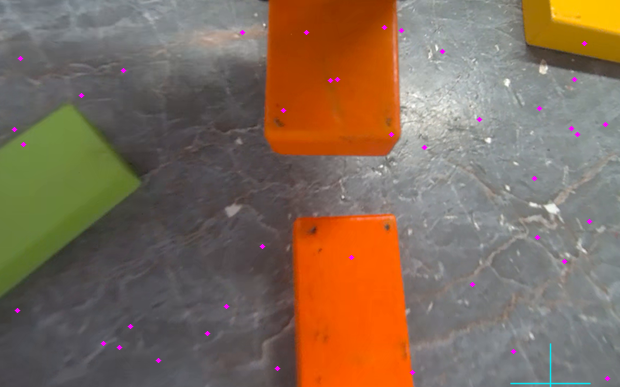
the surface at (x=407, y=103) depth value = 129 millimetres
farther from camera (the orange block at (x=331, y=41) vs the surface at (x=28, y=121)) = the surface at (x=28, y=121)
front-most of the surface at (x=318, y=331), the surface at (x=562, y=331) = the surface at (x=318, y=331)
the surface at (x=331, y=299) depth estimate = 98 millimetres
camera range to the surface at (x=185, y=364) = 104 millimetres
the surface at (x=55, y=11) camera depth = 122 millimetres
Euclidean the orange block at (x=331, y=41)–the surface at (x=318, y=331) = 68 millimetres
